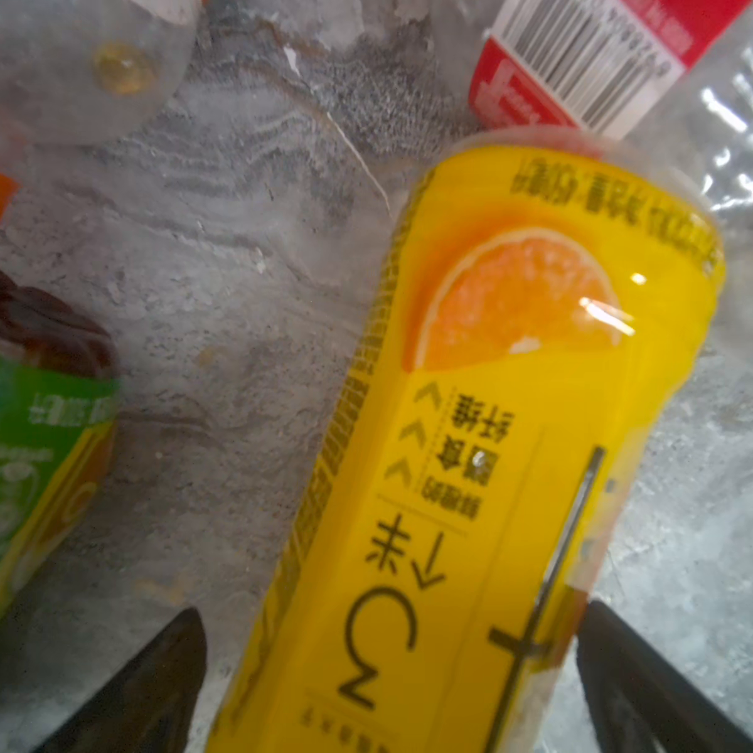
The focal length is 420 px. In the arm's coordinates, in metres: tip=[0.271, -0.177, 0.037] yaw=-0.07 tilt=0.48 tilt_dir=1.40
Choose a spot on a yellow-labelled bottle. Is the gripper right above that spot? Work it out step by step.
Yellow-labelled bottle: at (556, 270)
Spot straight below the gripper: (382, 578)
Offset right in the picture ≈ 0.022 m
Offset up in the picture ≈ 0.067 m
Picture right, in the arm's axes = (cos(yaw), sin(yaw)) = (cos(-0.07), sin(-0.07)) = (0.998, -0.070)
Picture up, in the arm's axes = (-sin(yaw), cos(yaw)) = (0.070, 0.998)
Move = offset right * picture right + offset up * picture up = 0.022 * (0.998, -0.070) + 0.067 * (0.070, 0.998) = (0.027, 0.065) m
Goal = tip + move = (0.271, -0.177) + (0.027, 0.065) = (0.298, -0.112) m
Distance to move = sqrt(0.027^2 + 0.065^2) = 0.070 m
Lined up (within 0.02 m)? 0.070 >= 0.02, so no
